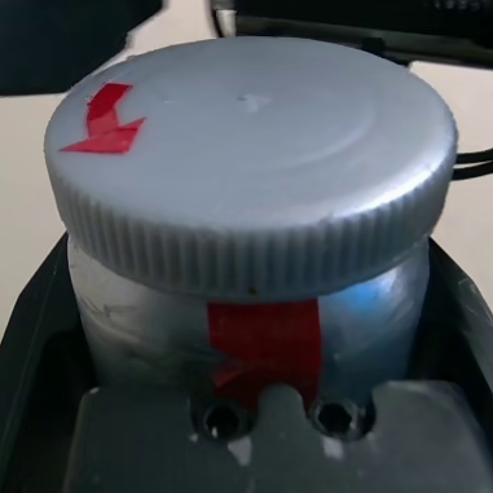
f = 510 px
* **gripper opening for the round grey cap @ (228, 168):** 5.4 cm
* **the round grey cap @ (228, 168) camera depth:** 6.4 cm
